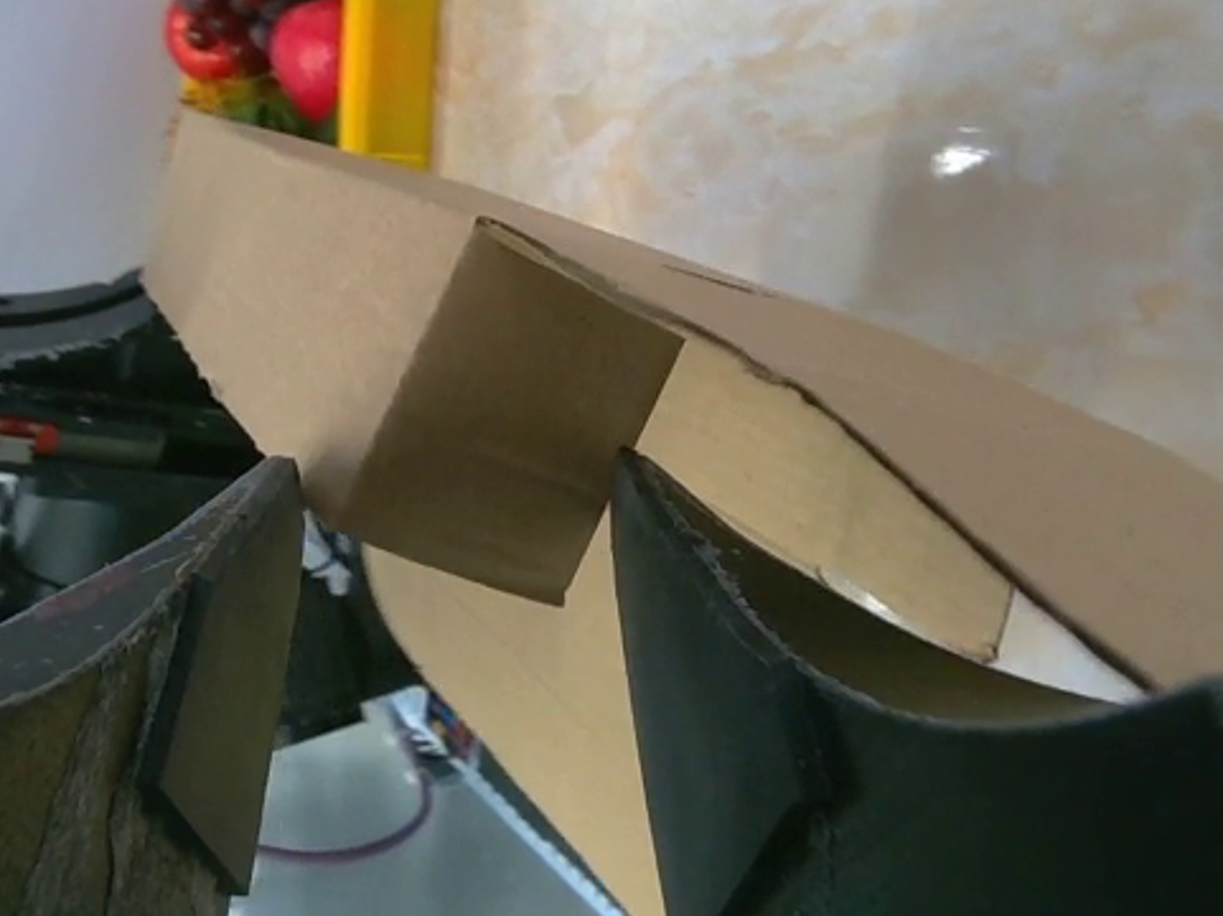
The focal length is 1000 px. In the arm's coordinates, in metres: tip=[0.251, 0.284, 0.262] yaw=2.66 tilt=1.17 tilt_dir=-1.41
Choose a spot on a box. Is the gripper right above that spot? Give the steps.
Box: pixel (458, 352)
Going straight down, the gripper lands at: (457, 471)
Offset right in the image ≈ 0.004 m
Offset up in the image ≈ 0.018 m
Image right, in the arm's axes = (cos(yaw), sin(yaw)) = (cos(2.66), sin(2.66)) = (-0.886, 0.463)
Image up, in the arm's axes = (-sin(yaw), cos(yaw)) = (-0.463, -0.886)
Move = offset right × image right + offset up × image up = 0.004 × (-0.886, 0.463) + 0.018 × (-0.463, -0.886) = (-0.012, -0.014) m
Target = tip + move = (0.251, 0.284) + (-0.012, -0.014) = (0.239, 0.270) m
Distance to move = √((-0.012)² + (-0.014)²) = 0.018 m
Lined up (within 0.02 m)? 0.018 < 0.02, so yes
